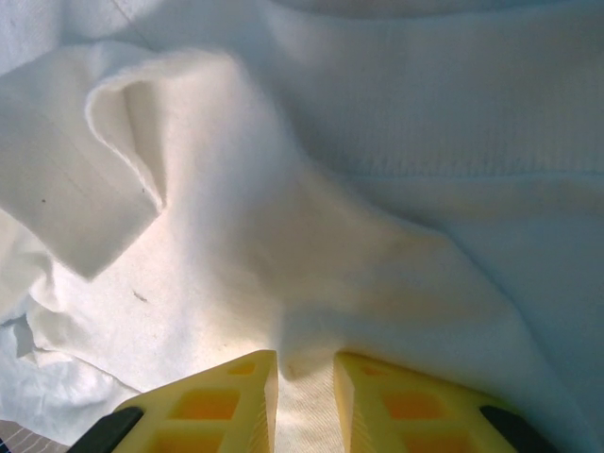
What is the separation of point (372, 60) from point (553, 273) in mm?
43

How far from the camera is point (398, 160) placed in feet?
0.199

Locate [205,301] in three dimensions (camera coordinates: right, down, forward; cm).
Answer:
(-2.9, 2.1, 10.7)

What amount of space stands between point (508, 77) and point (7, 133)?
10.1cm

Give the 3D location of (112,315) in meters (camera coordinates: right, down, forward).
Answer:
(-0.076, 0.034, 0.146)

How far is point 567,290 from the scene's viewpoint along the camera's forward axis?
5.5 centimetres

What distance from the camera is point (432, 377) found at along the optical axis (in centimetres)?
7.3

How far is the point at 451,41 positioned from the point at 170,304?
0.352ft

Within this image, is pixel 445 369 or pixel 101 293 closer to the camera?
pixel 445 369

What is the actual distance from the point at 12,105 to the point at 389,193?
88 mm

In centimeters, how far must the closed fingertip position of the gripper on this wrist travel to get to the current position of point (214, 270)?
3.5

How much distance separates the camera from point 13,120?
0.085 metres

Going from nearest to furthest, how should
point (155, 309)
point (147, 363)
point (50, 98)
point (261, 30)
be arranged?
point (261, 30), point (50, 98), point (155, 309), point (147, 363)

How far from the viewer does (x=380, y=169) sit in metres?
0.063

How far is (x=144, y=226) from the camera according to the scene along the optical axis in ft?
0.339

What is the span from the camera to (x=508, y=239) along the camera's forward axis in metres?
0.057

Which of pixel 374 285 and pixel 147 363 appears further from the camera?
pixel 147 363

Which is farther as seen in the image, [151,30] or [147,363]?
[147,363]

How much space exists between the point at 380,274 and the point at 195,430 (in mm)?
42

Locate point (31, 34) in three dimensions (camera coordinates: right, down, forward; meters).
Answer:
(-0.076, -0.055, 0.103)

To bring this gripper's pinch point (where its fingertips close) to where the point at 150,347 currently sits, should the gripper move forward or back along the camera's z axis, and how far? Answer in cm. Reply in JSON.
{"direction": "forward", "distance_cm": 4.7}

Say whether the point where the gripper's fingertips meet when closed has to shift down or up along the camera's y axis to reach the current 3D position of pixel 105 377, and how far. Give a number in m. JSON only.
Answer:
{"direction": "down", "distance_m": 0.038}

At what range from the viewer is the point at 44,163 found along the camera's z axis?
0.089 meters

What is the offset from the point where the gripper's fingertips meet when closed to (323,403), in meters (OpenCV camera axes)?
(0.004, 0.012, 0.005)

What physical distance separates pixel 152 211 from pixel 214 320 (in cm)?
3.6

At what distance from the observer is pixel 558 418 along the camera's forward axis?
0.063 meters

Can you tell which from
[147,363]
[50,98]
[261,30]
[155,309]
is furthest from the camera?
[147,363]
